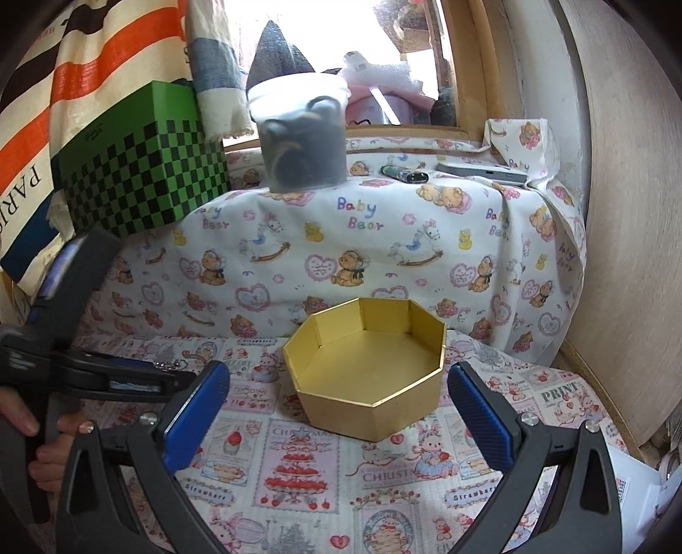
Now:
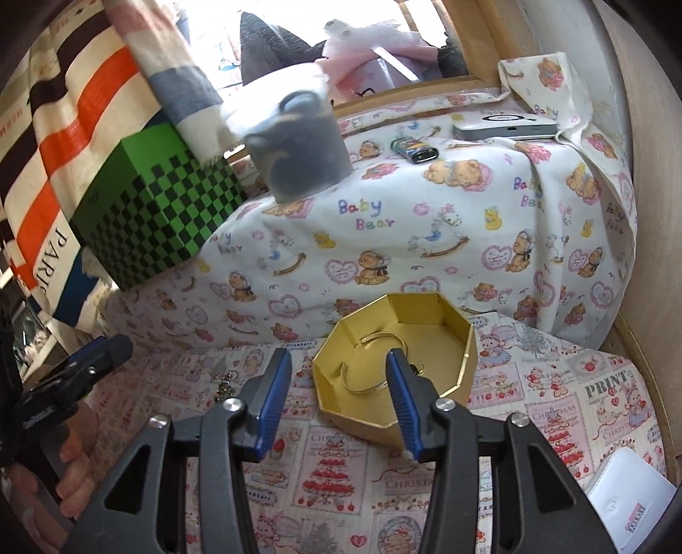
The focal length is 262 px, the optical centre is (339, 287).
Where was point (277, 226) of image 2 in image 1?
[271, 210]
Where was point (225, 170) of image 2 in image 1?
[220, 155]
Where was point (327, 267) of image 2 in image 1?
[308, 261]
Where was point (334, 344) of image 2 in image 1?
[303, 339]
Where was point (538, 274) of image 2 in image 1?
[496, 297]
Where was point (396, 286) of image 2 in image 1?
[367, 291]
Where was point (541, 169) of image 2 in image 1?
[511, 204]
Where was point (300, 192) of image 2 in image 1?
[299, 186]
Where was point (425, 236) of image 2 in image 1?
[407, 244]
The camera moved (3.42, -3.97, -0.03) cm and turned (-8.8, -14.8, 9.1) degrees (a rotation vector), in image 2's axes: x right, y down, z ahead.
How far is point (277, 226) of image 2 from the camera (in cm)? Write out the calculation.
In image 1: (271, 210)
Lens distortion: small
With the camera's turn undone = (271, 210) rotated by (8.8, 14.8, -9.1) degrees = (324, 175)
Shift in y = 175 - 226 = -51 px
Pixels from centre = 175 - 287 = -112 px
Depth = (focal length * move down - pixels from centre * move ahead) / shift = (262 * (-3.97) - (-112) * (-0.03)) / (-51) = (-1040.14 - 3.36) / (-51) = -1043.5 / (-51) = 20.5 cm
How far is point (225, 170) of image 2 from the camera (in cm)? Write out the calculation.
In image 1: (220, 155)
Lens distortion: too large to triangulate
Estimated depth: about 26.2 cm
